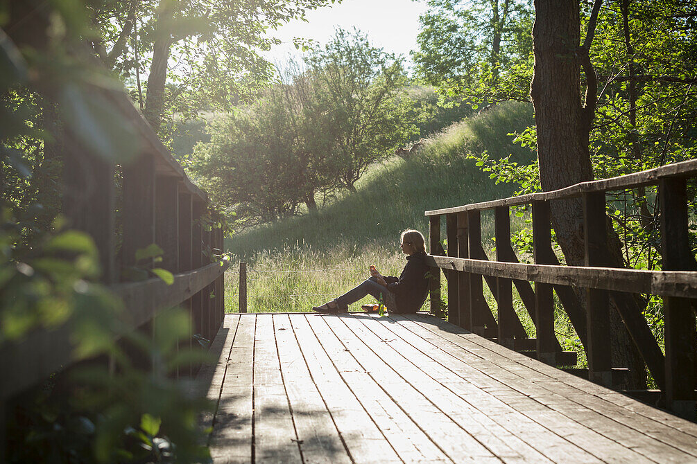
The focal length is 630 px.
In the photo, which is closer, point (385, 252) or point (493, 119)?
point (385, 252)

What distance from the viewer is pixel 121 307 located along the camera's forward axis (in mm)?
757

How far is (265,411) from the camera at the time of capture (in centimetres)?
309

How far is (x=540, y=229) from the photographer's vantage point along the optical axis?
4458 mm

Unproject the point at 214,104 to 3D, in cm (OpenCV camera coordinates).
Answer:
(-281, -269, 1329)

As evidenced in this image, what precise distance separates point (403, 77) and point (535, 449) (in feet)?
83.1

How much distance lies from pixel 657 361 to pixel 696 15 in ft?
15.2

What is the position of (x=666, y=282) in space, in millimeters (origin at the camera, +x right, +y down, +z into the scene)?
(1483, 235, 2904)

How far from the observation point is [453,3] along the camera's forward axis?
27.3 meters

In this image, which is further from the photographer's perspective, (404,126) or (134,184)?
(404,126)

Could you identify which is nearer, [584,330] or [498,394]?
[498,394]

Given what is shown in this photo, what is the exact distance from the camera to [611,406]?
3.09 meters

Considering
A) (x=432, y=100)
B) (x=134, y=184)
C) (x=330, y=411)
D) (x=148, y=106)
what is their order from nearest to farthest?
(x=134, y=184) < (x=330, y=411) < (x=148, y=106) < (x=432, y=100)

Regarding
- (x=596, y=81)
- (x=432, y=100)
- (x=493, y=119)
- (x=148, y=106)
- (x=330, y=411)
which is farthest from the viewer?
(x=432, y=100)

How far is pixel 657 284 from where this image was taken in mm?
2974

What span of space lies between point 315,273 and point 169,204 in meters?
8.93

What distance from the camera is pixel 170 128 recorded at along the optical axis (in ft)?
36.9

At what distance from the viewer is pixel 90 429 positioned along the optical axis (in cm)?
135

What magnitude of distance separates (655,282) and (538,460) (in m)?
1.20

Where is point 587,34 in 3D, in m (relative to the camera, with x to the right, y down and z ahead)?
(2.34, -1.93, 6.11)

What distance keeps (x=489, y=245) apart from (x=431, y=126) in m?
23.1

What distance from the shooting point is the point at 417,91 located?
1741 inches

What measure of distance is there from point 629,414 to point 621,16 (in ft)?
19.1
